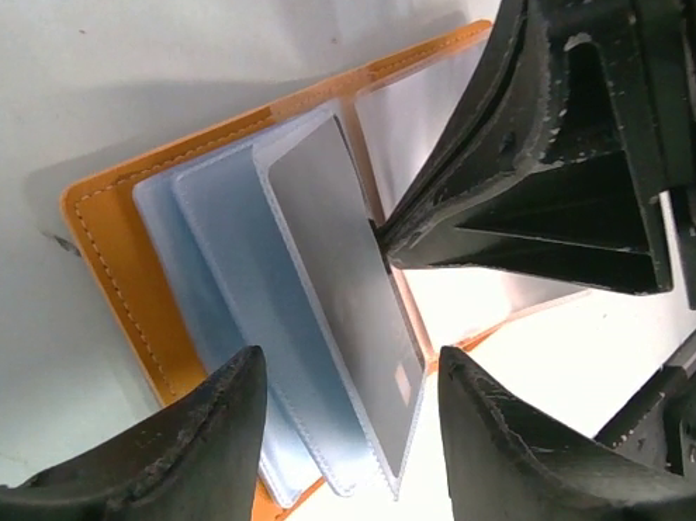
Need the farther of pixel (377, 163) and pixel (641, 134) from the camera. Tell me briefly.
Answer:
Pixel (377, 163) is the more distant one.
Which of pixel (542, 176) and pixel (310, 464) is at the greater distance from the camera? Tell me briefly.
Answer:
It's pixel (310, 464).
What is the distance between pixel (310, 464) and pixel (373, 63), measured point to point? Tell me briefly.
Answer:
Close to 12.1 cm.
Compute the depth of pixel (373, 63) in camera coordinates. Tell me briefly.
Answer:
Somewhere near 18.9 cm.
Between pixel (155, 167) and pixel (377, 186), what's closest to the camera? Tell me briefly.
Answer:
Pixel (155, 167), by the look of it.
Estimate, in the real 3D scene, the distance from pixel (641, 134) to pixel (155, 167). Tell me briefly.
Answer:
10.3 cm or so.
